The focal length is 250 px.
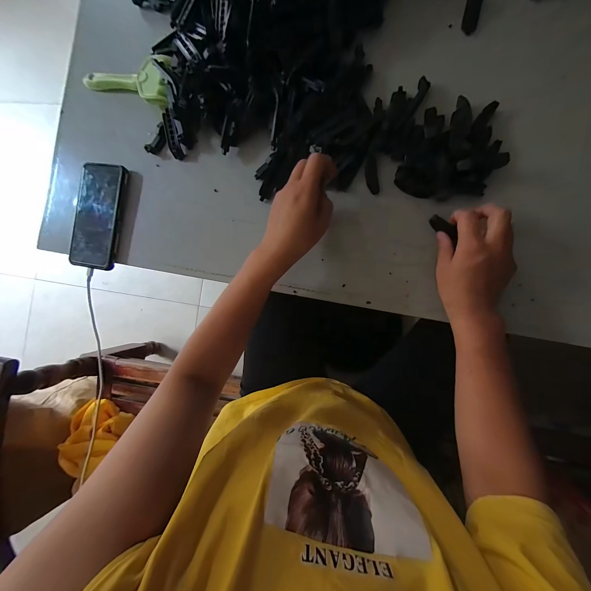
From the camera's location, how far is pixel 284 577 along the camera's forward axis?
0.161 meters

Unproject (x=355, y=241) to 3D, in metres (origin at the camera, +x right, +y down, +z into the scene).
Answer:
(0.085, -0.076, 0.350)

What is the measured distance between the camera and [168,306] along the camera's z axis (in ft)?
3.598

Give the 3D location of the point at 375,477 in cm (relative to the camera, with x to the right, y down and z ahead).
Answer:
(7.5, 16.9, 23.1)

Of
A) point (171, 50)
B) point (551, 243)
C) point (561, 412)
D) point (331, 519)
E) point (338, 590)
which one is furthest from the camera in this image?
point (561, 412)

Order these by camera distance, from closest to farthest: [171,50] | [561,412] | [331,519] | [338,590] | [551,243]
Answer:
[338,590]
[331,519]
[551,243]
[171,50]
[561,412]

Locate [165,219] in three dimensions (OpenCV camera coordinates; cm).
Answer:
(-21.1, -12.2, 40.2)

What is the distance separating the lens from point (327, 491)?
0.217 meters

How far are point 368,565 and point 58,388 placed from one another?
106.7cm

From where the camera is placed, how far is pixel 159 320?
1.103 metres

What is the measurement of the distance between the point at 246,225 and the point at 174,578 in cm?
36.0

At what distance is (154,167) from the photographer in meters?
0.403

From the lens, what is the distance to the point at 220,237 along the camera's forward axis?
39.0 centimetres

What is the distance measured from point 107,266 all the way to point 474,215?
1.726ft

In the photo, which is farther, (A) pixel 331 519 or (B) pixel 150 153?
(B) pixel 150 153

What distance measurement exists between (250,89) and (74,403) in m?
0.974

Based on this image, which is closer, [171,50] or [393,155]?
[393,155]

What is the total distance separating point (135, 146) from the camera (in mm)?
414

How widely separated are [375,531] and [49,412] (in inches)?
35.15

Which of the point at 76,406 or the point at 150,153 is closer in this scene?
the point at 150,153

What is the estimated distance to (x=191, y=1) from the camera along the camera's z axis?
0.351 metres

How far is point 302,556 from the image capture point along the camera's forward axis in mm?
175

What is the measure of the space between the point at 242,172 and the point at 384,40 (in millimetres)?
273
